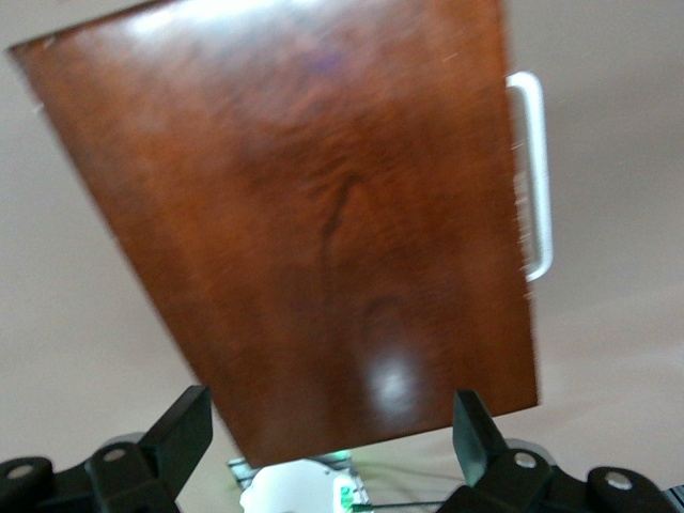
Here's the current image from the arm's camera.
Between the surface at (465,185) and the surface at (621,481), which is nearer the lens?
The surface at (621,481).
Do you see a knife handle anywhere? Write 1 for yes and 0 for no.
0
Find the distance between the handle at pixel (534,172) and the surface at (328,227).
~310 mm.
Distance of the surface at (112,456) from the lens?
~110 mm.
